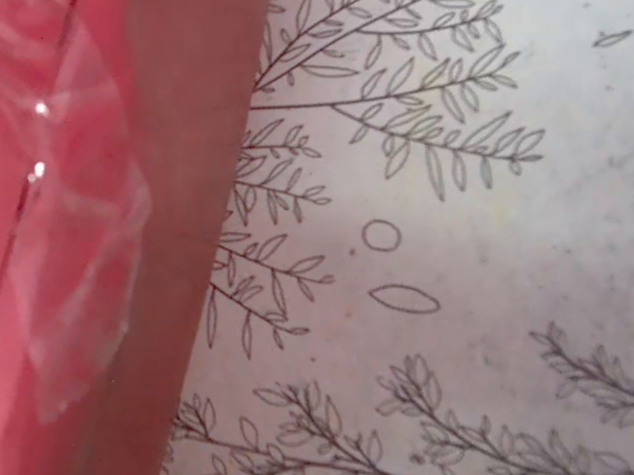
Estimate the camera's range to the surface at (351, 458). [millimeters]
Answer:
131
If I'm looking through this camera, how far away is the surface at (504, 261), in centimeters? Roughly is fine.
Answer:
13
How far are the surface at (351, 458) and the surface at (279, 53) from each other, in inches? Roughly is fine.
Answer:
3
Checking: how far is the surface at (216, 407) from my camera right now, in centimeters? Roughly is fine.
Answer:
13
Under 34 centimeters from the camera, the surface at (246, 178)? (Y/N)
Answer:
Y
